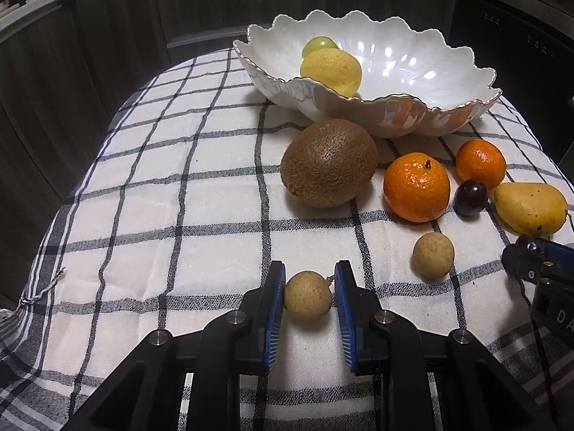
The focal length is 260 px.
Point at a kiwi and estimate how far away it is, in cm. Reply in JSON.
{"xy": [330, 162], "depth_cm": 14.5}
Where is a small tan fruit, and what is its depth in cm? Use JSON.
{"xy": [433, 255], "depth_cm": 13.1}
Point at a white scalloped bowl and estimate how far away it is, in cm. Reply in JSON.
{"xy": [421, 85], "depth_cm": 28.9}
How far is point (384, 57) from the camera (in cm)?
32.4
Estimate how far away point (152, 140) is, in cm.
22.3
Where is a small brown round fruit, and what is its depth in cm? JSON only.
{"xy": [306, 292], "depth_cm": 10.7}
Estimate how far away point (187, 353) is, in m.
0.062
